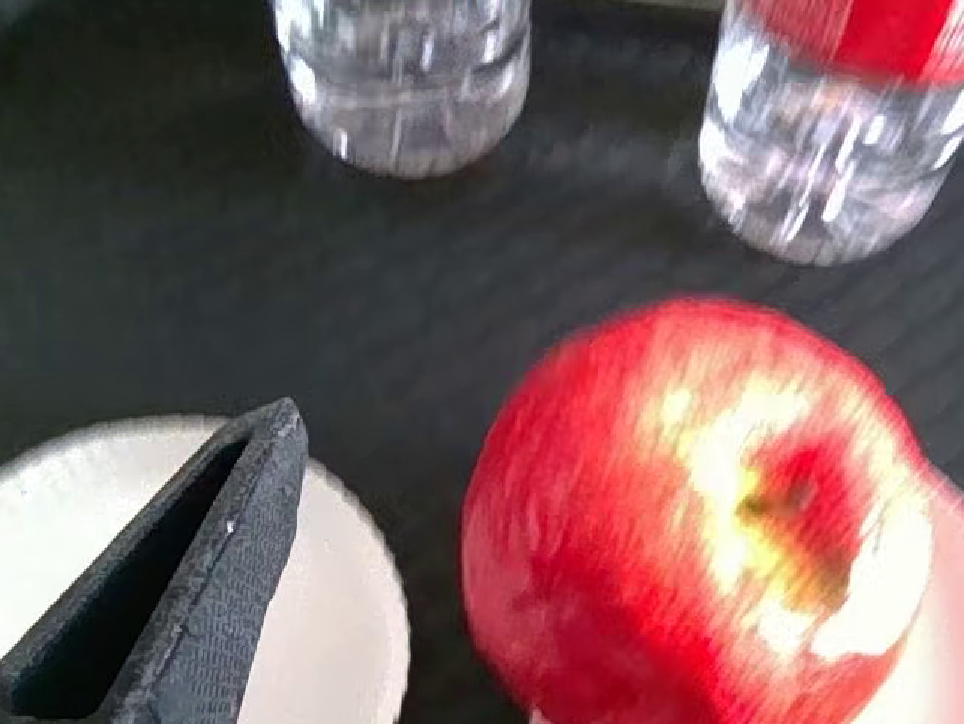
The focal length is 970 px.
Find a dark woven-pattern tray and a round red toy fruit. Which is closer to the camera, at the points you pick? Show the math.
Dark woven-pattern tray: at (140, 262), depth ≈ 25.1 cm
Round red toy fruit: at (700, 520), depth ≈ 13.5 cm
Compare the depths: 13.5 < 25.1
Answer: round red toy fruit
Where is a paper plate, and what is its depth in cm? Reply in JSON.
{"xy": [27, 527], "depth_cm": 20.8}
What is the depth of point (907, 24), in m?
0.19
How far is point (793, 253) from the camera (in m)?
0.26
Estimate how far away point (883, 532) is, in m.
0.14
